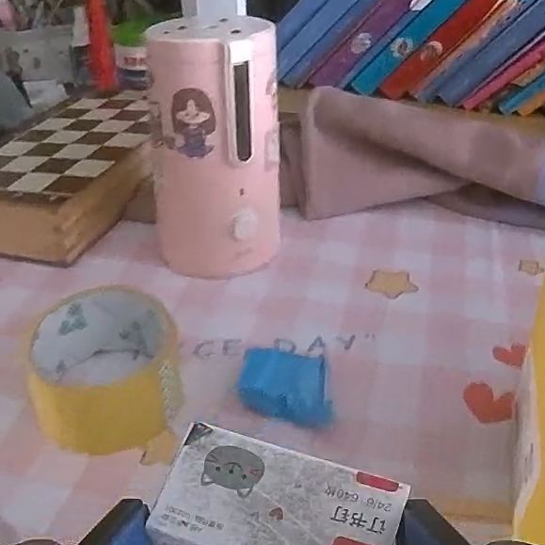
Is the yellow tape roll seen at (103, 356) small enough across to fit between gripper fingers set to 40 millimeters? Nope.
To sit in the horizontal centre of the image, should the yellow tape roll move right or left? Right.
